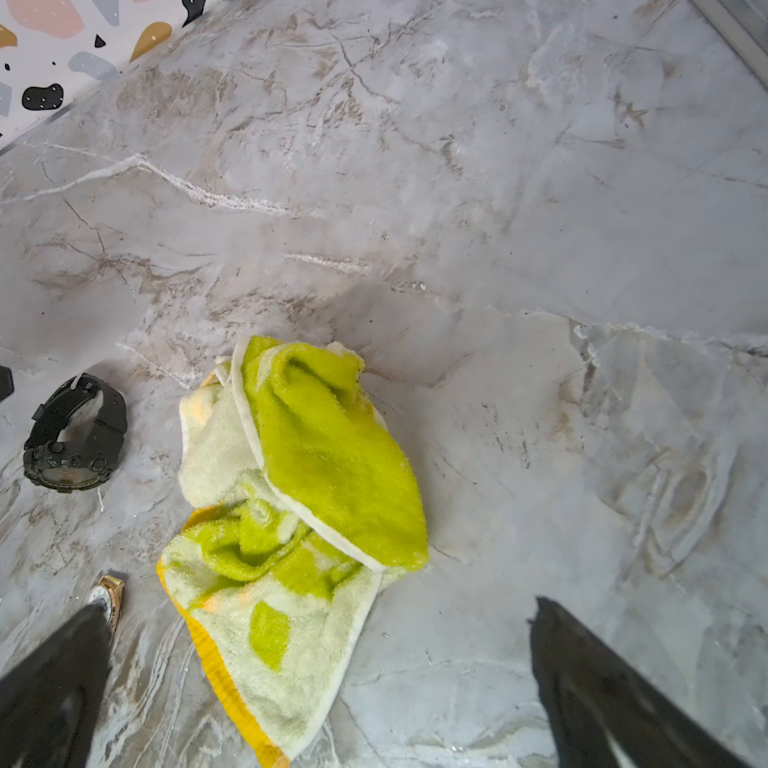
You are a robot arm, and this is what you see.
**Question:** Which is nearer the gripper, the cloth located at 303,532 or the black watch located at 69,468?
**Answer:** The cloth.

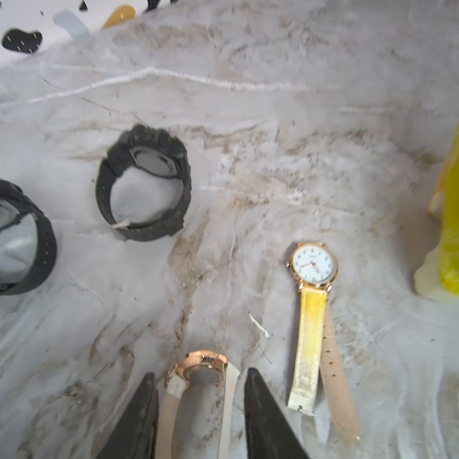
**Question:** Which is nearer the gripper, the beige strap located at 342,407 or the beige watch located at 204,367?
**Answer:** The beige watch.

